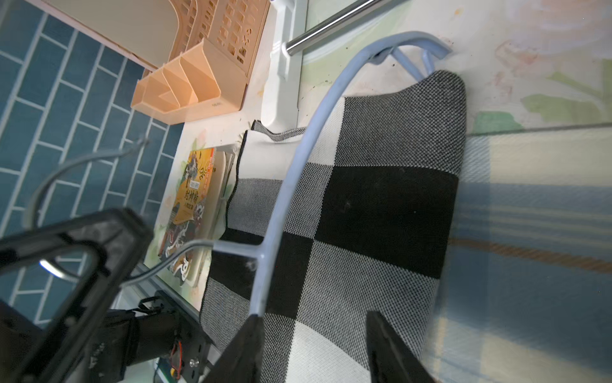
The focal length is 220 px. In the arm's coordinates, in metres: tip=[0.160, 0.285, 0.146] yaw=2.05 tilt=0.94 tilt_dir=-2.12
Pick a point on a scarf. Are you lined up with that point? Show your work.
Scarf: at (381, 205)
Going straight down, the gripper lands at: (384, 298)
Error right in the picture ≈ 0.003 m
Error up in the picture ≈ 0.073 m
Picture right, in the arm's axes = (cos(yaw), sin(yaw)) = (cos(2.05), sin(2.05)) = (-0.461, 0.887)
Picture up, in the arm's axes = (-sin(yaw), cos(yaw)) = (-0.887, -0.461)
Move = error right × picture right + error up × picture up = 0.003 × (-0.461, 0.887) + 0.073 × (-0.887, -0.461) = (-0.066, -0.031) m
Goal = tip + move = (0.160, 0.285) + (-0.066, -0.031) = (0.094, 0.254) m
Length of the move = √((-0.066)² + (-0.031)²) = 0.073 m
Lined up (within 0.02 m)? 0.073 ≥ 0.02, so no
